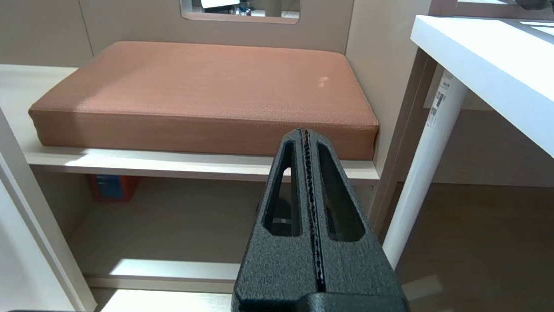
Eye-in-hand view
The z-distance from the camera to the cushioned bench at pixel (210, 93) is 67 centimeters.
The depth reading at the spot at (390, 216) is 67 centimeters.
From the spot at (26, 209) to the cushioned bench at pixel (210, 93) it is 39 centimeters.
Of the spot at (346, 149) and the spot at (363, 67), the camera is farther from the spot at (363, 67).
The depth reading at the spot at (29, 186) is 55 centimeters.
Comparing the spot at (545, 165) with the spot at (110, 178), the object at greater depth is the spot at (545, 165).
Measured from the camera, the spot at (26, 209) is 55 centimeters away.
